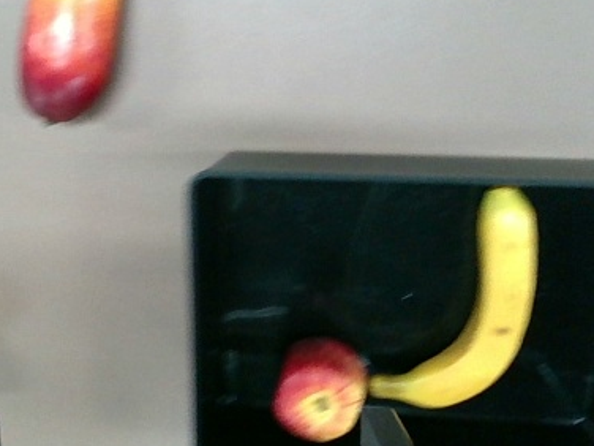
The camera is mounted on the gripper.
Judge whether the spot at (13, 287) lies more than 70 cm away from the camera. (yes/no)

no

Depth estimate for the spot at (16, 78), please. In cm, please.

44.1 cm

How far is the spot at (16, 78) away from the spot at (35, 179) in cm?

8.1 cm

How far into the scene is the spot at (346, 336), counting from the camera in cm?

51.4 cm

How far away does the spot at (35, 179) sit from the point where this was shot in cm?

46.7 cm

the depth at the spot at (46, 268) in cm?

49.2 cm

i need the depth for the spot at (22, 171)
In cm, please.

46.5 cm

